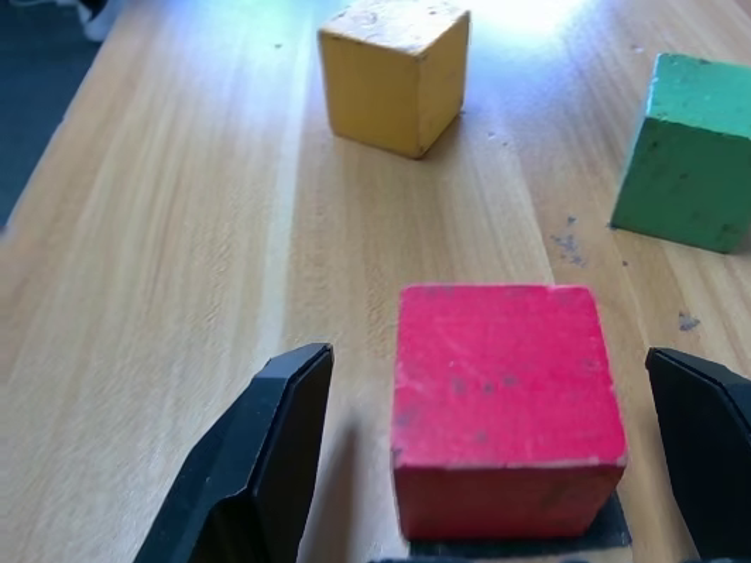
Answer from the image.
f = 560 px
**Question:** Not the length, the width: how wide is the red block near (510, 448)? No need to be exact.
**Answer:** 4 centimeters

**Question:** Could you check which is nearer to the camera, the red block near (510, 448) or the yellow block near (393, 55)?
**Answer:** the red block

